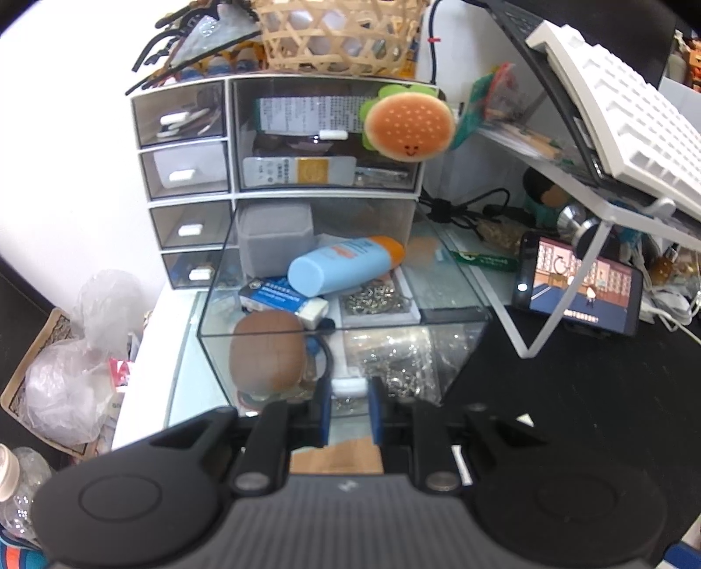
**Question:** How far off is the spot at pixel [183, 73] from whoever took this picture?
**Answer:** 18.0 centimetres.

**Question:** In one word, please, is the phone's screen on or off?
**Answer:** On

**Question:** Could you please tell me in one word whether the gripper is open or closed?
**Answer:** Open

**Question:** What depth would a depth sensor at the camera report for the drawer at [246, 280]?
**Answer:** About 21.8 centimetres.

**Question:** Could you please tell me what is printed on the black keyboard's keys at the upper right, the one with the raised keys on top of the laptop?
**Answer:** That keyboard is white, not black.

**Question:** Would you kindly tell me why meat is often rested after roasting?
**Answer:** So it keeps its juices when cut.

